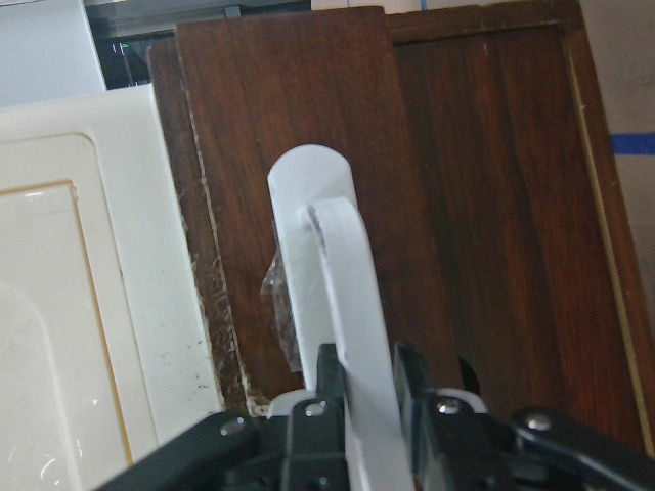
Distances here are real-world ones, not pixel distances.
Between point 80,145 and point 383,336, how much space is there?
161 millimetres

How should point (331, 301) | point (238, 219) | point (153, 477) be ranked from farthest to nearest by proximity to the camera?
1. point (238, 219)
2. point (331, 301)
3. point (153, 477)

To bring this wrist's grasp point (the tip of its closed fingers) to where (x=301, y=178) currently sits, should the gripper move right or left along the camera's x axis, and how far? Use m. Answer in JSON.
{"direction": "left", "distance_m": 0.023}

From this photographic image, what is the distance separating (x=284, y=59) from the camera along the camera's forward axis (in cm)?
19.6

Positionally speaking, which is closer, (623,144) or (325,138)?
(325,138)

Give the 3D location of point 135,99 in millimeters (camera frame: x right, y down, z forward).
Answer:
(-89, -64, 212)

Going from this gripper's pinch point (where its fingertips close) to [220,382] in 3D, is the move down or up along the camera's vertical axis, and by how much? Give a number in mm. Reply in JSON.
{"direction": "down", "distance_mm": 19}

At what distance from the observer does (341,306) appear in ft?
0.446

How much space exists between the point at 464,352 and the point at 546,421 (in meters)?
0.116

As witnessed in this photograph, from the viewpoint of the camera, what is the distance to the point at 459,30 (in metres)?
0.217

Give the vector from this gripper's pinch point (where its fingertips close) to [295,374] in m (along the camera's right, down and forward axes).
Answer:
(-0.028, 0.015, 0.038)

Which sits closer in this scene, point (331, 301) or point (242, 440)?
point (242, 440)

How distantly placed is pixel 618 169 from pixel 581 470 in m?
0.179

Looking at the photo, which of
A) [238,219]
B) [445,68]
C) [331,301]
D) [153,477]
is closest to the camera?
[153,477]

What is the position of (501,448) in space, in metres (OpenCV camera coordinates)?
(0.030, 0.037, 0.086)

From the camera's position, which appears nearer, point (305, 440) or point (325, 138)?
point (305, 440)

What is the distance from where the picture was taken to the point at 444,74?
8.56 inches

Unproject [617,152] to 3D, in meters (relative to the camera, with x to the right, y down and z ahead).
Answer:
(0.133, -0.043, 0.225)

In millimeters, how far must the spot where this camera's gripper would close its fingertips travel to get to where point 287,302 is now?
46

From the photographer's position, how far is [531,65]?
0.222m

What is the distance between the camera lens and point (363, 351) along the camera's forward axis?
13.4 cm

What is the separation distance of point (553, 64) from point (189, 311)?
0.201 meters

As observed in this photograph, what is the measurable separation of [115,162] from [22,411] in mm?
113

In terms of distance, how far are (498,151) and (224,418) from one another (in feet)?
0.567

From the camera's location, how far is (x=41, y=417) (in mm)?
203

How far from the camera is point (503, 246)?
0.220 m

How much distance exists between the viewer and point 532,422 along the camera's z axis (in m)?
0.102
